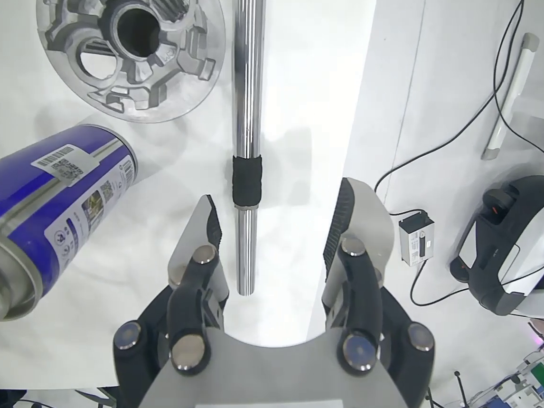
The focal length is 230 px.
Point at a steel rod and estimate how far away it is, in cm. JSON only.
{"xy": [246, 52], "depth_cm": 11.9}
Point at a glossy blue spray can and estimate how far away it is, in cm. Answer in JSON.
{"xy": [58, 181], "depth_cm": 8.8}
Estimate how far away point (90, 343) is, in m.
0.209
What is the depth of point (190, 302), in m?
0.067
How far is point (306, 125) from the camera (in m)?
0.146
